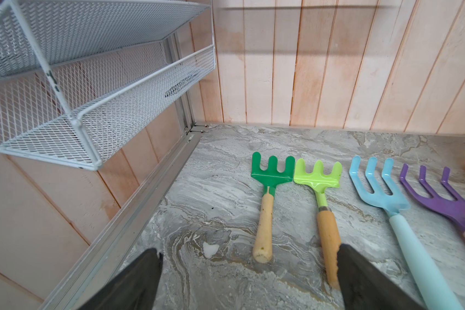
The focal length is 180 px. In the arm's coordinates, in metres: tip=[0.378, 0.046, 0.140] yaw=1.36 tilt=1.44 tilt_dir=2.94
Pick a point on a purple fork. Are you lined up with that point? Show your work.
Purple fork: pixel (456, 209)
Where the gripper would land if it went straight down: below the image
Gap right in the image ≈ 0.281 m
Gap up in the image ≈ 0.115 m
Image right, in the arm's axes = (cos(yaw), sin(yaw)) = (cos(1.36), sin(1.36)) = (0.209, 0.978)
Image up, in the arm's axes = (-sin(yaw), cos(yaw)) = (-0.978, 0.209)
Move = gap right × image right + gap up × image up = 0.281 × (0.209, 0.978) + 0.115 × (-0.978, 0.209) = (-0.054, 0.299) m
New position = tip + move = (0.378, 0.046) + (-0.054, 0.299) = (0.324, 0.345) m
Length of the move = √((-0.054)² + 0.299²) = 0.304 m
Lined up (within 0.02 m)? 0.304 ≥ 0.02, so no
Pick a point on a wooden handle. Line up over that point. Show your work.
Wooden handle: pixel (328, 230)
Where the gripper would land if it went straight down: below the image
Gap right in the image ≈ 0.092 m
Gap up in the image ≈ 0.082 m
Image right, in the arm's axes = (cos(yaw), sin(yaw)) = (cos(1.36), sin(1.36)) = (0.209, 0.978)
Image up, in the arm's axes = (-sin(yaw), cos(yaw)) = (-0.978, 0.209)
Move = gap right × image right + gap up × image up = 0.092 × (0.209, 0.978) + 0.082 × (-0.978, 0.209) = (-0.061, 0.107) m
New position = tip + move = (0.378, 0.046) + (-0.061, 0.107) = (0.317, 0.153) m
Length of the move = √((-0.061)² + 0.107²) = 0.123 m
Lined up before the move (within 0.02 m)? 0.123 ≥ 0.02, so no
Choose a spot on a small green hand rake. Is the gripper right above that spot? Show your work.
Small green hand rake: pixel (269, 176)
Where the gripper would land if it went straight down: below the image
Gap right in the image ≈ 0.031 m
Gap up in the image ≈ 0.185 m
Image right, in the arm's axes = (cos(yaw), sin(yaw)) = (cos(1.36), sin(1.36)) = (0.209, 0.978)
Image up, in the arm's axes = (-sin(yaw), cos(yaw)) = (-0.978, 0.209)
Move = gap right × image right + gap up × image up = 0.031 × (0.209, 0.978) + 0.185 × (-0.978, 0.209) = (-0.174, 0.069) m
New position = tip + move = (0.378, 0.046) + (-0.174, 0.069) = (0.204, 0.115) m
Length of the move = √((-0.174)² + 0.069²) = 0.187 m
Lined up (within 0.02 m)? 0.187 ≥ 0.02, so no
